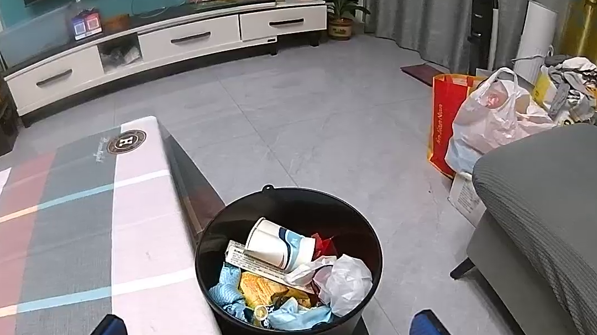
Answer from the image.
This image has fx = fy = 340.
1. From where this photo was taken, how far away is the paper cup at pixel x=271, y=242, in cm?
43.3 centimetres
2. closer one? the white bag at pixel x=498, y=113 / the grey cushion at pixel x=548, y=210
The grey cushion
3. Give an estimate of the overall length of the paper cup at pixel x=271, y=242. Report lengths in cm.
8.6 centimetres
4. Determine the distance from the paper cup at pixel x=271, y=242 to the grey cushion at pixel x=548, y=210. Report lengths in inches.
20.2 inches
